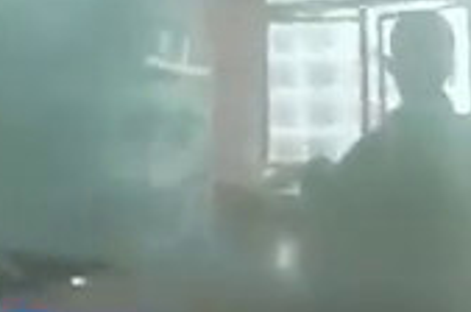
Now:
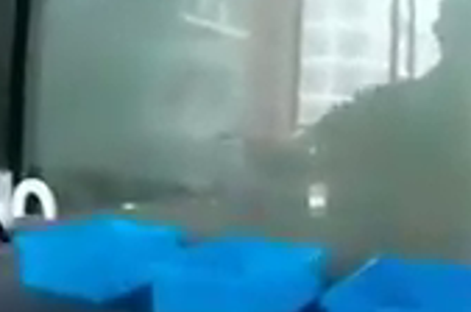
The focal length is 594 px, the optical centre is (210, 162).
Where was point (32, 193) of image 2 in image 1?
out of view
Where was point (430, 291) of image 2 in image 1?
out of view
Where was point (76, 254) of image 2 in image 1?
out of view
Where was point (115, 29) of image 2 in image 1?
[47, 91]
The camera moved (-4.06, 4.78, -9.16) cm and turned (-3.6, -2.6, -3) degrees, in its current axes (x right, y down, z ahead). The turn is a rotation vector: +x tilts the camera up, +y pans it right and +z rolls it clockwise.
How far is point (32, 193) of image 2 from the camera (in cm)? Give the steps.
Match in image 1: out of view, so can't triangulate
Depth ≈ 101.1 cm
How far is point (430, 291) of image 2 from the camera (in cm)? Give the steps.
Match in image 1: out of view, so can't triangulate
Depth ≈ 51.5 cm
